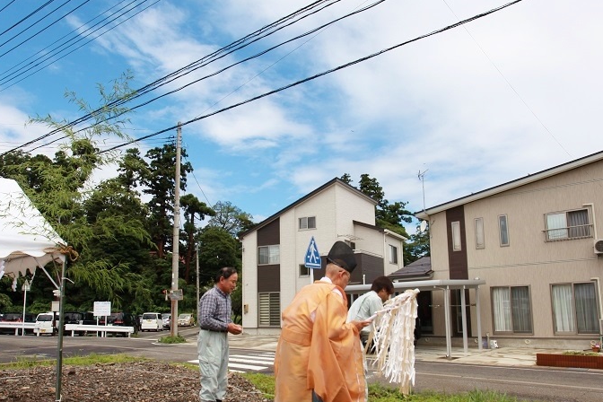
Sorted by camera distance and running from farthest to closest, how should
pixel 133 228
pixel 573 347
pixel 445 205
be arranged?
pixel 445 205 > pixel 573 347 > pixel 133 228

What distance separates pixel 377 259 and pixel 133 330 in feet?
60.6

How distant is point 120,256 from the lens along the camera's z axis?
39.7 m

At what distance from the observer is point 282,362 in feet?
11.9

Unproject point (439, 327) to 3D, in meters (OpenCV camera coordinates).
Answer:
(5.83, 5.36, 19.89)

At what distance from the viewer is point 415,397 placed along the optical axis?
22.2 ft

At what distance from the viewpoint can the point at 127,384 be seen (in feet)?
25.3

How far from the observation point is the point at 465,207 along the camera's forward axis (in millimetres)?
20059

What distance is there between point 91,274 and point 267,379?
152 inches

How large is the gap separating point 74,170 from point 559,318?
648 inches

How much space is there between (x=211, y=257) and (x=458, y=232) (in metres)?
30.9

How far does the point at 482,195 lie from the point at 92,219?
15.0m

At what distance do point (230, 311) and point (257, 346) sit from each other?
16501 mm

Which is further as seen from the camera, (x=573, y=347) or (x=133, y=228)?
(x=573, y=347)

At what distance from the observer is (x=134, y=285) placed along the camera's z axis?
124 feet

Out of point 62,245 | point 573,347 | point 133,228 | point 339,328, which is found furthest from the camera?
point 573,347

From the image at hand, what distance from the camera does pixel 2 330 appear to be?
116 feet

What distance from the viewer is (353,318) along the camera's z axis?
545cm

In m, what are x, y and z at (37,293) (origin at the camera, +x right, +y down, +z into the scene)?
(-23.31, 8.28, 42.13)

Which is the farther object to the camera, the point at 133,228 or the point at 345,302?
the point at 133,228

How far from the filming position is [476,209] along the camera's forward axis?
64.4 feet

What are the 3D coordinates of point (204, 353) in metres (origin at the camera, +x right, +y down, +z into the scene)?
(-1.03, 1.61, 4.97)
